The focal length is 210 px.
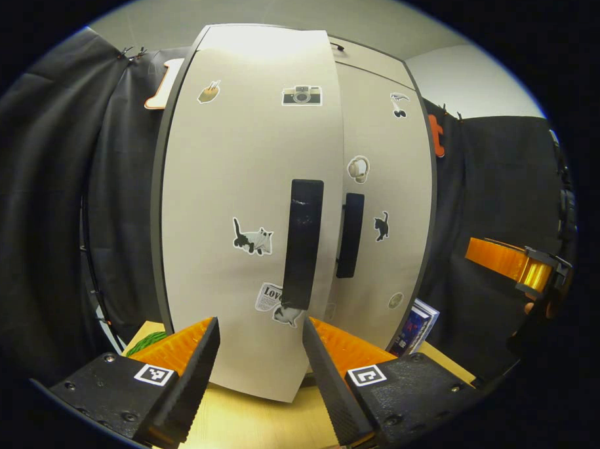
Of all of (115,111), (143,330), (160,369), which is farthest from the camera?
(143,330)

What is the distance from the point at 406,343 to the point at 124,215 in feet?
2.956

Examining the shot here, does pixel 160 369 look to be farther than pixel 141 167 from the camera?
No

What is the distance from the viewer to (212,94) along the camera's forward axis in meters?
0.153

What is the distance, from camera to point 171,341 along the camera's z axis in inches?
3.24

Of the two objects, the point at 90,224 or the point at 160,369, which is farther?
the point at 90,224

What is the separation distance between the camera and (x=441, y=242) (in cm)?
69.0

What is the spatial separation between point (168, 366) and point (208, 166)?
0.556 ft

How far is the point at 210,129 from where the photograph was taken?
0.159 meters

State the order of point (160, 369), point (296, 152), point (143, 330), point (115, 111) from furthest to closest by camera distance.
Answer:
point (143, 330) > point (115, 111) > point (296, 152) > point (160, 369)

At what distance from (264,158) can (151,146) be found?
1.917ft

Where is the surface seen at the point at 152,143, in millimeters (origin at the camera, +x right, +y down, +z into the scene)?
(-447, -301, 491)

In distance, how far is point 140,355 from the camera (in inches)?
2.34

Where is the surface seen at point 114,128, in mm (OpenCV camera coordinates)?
(-589, -379, 416)

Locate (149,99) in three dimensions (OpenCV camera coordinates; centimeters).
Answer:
(-47.0, -48.9, 44.4)

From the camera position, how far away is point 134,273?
531mm

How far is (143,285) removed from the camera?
54.9cm

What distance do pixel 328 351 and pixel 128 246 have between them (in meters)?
0.709

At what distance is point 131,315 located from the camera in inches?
20.74

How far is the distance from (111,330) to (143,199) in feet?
2.060

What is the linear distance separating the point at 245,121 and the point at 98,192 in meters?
0.627

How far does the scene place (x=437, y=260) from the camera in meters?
0.695

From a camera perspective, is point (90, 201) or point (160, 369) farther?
point (90, 201)
